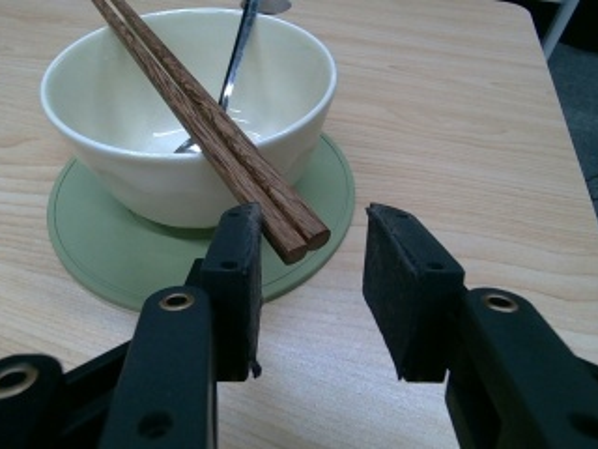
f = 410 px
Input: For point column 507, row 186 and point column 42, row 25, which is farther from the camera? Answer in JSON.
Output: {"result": "point column 42, row 25"}
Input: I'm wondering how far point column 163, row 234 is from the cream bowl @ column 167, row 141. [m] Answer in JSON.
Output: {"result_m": 0.061}
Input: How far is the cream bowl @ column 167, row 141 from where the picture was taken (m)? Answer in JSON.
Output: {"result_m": 0.223}
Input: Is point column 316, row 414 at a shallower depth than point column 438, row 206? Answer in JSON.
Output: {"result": true}
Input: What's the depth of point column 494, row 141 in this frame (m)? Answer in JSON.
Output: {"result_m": 0.261}
